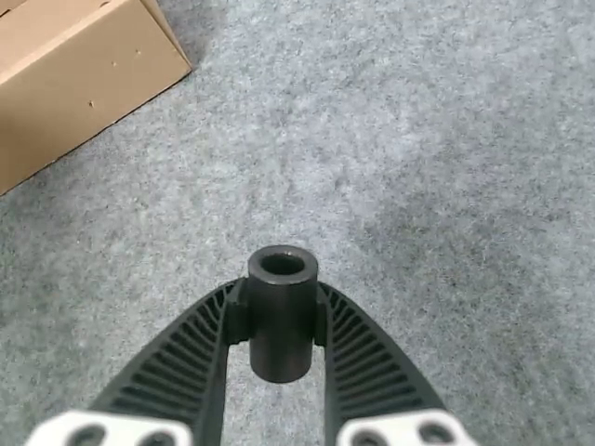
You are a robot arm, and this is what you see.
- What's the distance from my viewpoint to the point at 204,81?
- About 289 mm.
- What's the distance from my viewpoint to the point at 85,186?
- About 287 mm.
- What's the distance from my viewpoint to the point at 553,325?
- About 188 mm.
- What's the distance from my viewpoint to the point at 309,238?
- About 232 mm.
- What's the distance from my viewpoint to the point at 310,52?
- About 272 mm.
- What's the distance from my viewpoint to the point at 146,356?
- About 92 mm.
